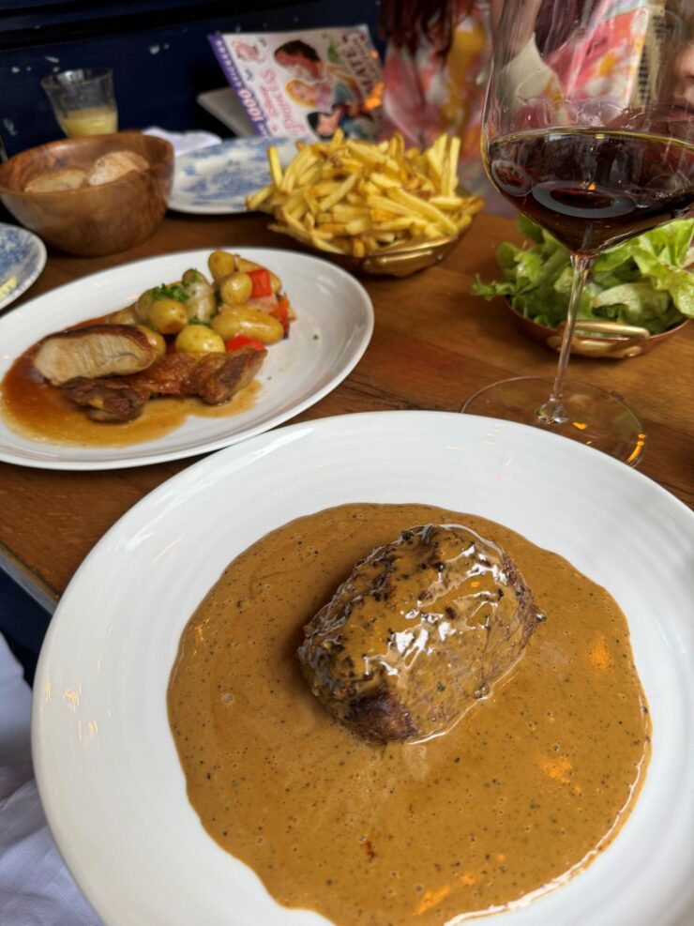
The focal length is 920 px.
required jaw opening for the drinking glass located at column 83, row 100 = 3.0 in
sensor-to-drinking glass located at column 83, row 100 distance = 36.2 in
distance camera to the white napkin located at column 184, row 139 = 40.6 in
